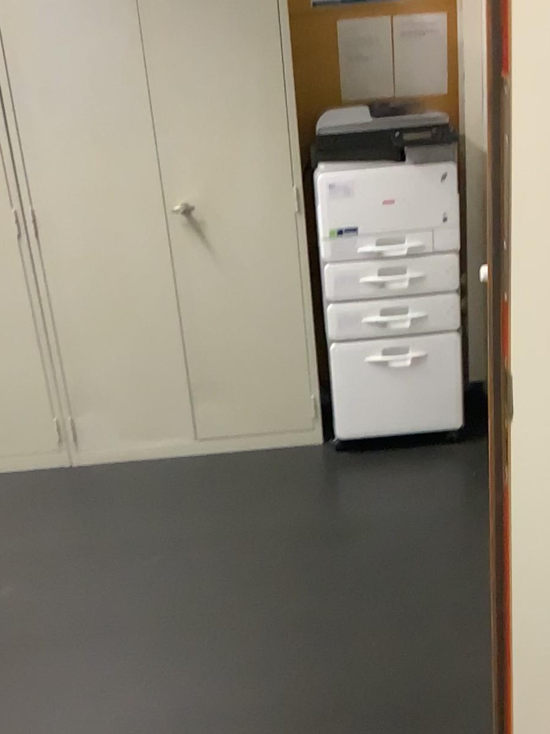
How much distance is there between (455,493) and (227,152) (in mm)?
1452

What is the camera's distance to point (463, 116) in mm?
3799

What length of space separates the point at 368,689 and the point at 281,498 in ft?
3.80

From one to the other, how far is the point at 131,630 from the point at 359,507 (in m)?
0.94

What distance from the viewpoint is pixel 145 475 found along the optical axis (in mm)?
3668

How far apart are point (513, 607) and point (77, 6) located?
9.35ft

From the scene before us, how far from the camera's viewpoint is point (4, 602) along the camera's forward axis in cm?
283

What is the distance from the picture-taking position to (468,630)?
7.96ft

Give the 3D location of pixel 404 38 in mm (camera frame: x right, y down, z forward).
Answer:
(509, -1279, 3834)

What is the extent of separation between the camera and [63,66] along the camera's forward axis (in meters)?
3.42

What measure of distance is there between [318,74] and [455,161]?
64 centimetres

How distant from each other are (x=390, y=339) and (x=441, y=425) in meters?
0.44

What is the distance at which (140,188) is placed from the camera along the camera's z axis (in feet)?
11.6

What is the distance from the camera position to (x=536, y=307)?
1.03 metres

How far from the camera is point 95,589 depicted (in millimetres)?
2854

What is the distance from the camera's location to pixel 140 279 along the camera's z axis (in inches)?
143

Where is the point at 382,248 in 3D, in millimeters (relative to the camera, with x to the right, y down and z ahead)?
(384, -424, 3463)

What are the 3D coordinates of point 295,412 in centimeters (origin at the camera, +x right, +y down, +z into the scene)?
(8, 18, 380)
